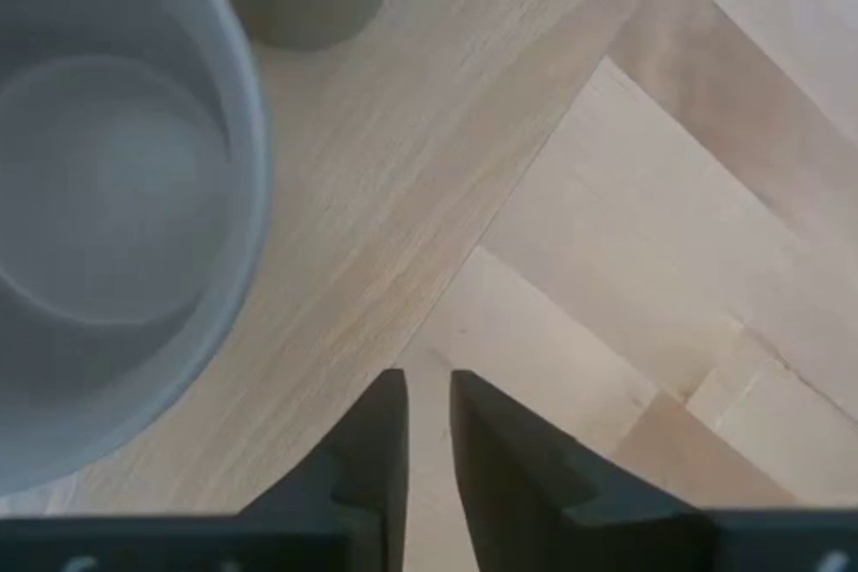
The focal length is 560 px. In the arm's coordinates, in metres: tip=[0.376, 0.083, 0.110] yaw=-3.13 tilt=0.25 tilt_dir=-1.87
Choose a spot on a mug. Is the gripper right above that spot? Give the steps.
Mug: at (26, 222)
Where the gripper would land: (398, 335)
Gap right in the picture ~ -0.114 m
Gap up in the picture ~ 0.036 m
Picture right, in the arm's axes = (cos(yaw), sin(yaw)) = (cos(-3.13), sin(-3.13)) = (-1.000, -0.012)
Picture up, in the arm's axes = (-sin(yaw), cos(yaw)) = (0.012, -1.000)
Move = gap right * picture right + gap up * picture up = -0.114 * (-1.000, -0.012) + 0.036 * (0.012, -1.000) = (0.114, -0.035) m
Goal = tip + move = (0.376, 0.083) + (0.114, -0.035) = (0.490, 0.048) m
Length of the move = sqrt(0.114**2 + (-0.035)**2) = 0.119 m
Lined up (within 0.02 m)? 0.119 >= 0.02, so no
